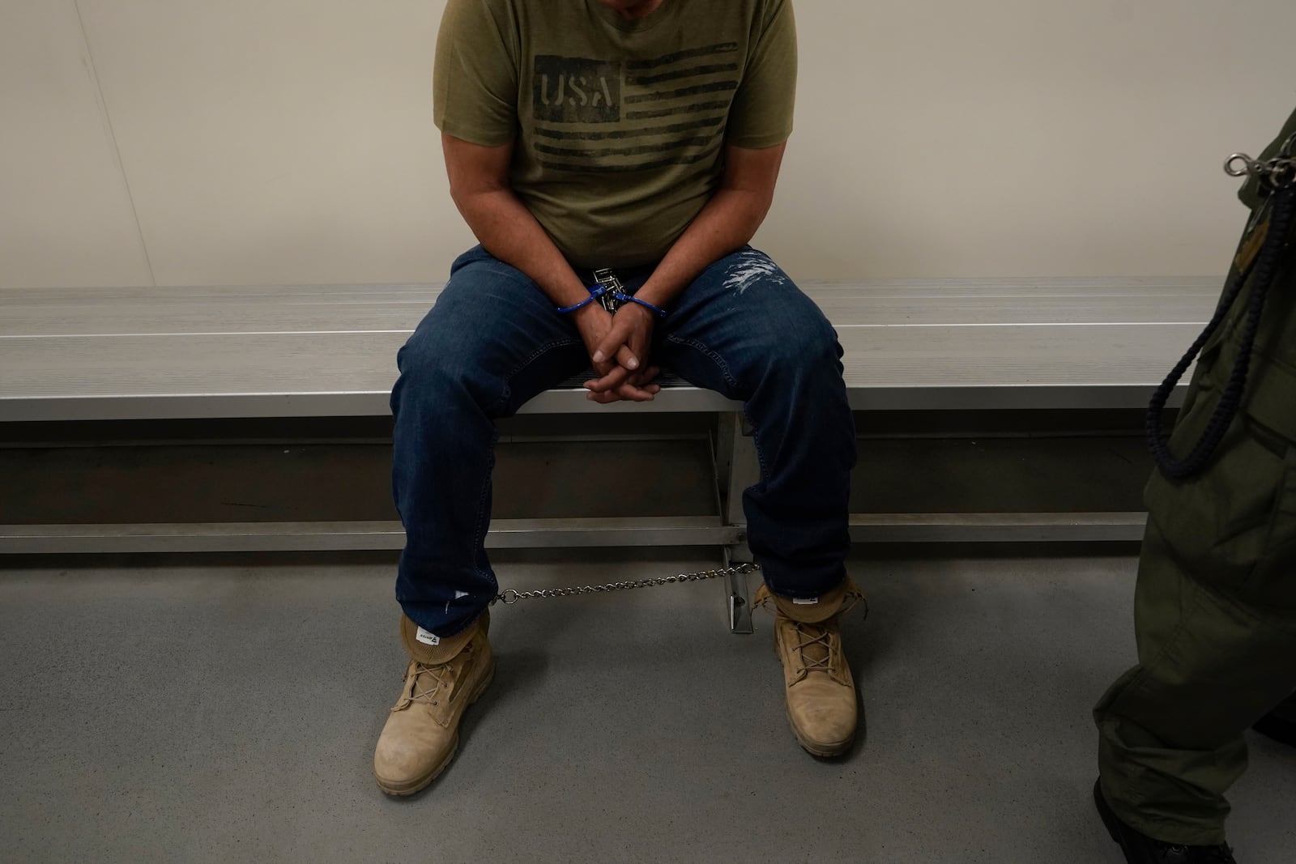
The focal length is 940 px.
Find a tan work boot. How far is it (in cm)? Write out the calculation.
Pixel: (432, 705)
Opposite edges: (392, 794), (483, 613)
Size in pixels = sqrt((483 - 392)^2 + (794 - 613)^2) = 203 px
Actual size: about 25.7 cm
Distance = focal length * actual size / size in pixels = 940 * 25.7 / 203 = 119.0 cm
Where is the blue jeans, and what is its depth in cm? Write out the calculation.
Pixel: (547, 347)
Opposite edges: (395, 433), (846, 402)
Size in pixels = sqrt((846 - 395)^2 + (433 - 402)^2) = 452 px
Actual size: about 55.2 cm
Distance = focal length * actual size / size in pixels = 940 * 55.2 / 452 = 114.8 cm
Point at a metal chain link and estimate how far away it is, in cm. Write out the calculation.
Pixel: (606, 587)
Opposite edges: (492, 602), (758, 569)
Size in pixels = sqrt((758 - 492)^2 + (602 - 569)^2) = 268 px
Actual size: about 40.5 cm
Distance = focal length * actual size / size in pixels = 940 * 40.5 / 268 = 142.1 cm
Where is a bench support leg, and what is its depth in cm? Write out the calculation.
Pixel: (731, 507)
Opposite edges: (734, 414), (739, 631)
Size in pixels = sqrt((739 - 734)^2 + (631 - 414)^2) = 217 px
Actual size: about 32.7 cm
Distance = focal length * actual size / size in pixels = 940 * 32.7 / 217 = 141.6 cm
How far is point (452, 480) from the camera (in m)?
1.100
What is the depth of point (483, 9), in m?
1.075
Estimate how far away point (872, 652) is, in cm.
135.9
